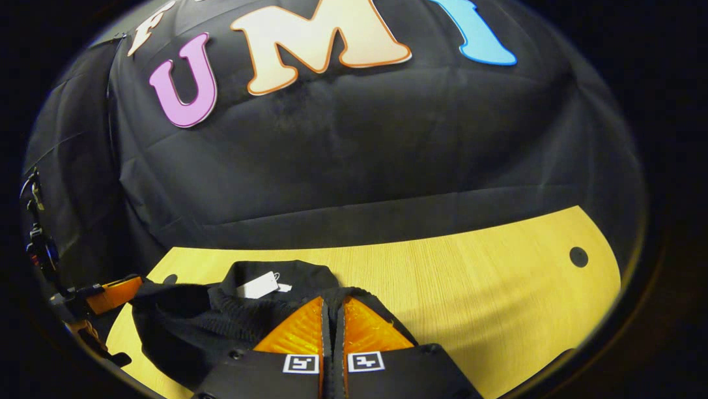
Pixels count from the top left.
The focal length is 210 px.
Query: What is the distance between the camera and pixel (191, 161)? Report lengths in inches.
Result: 19.4
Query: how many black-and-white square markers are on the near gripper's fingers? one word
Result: two
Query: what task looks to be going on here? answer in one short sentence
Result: it looks like a black piece of clothing is being handled, maybe to fold it or lay it out.
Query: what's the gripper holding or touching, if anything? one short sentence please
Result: it seems to be touching or pinching some black fabric that looks like a garment.
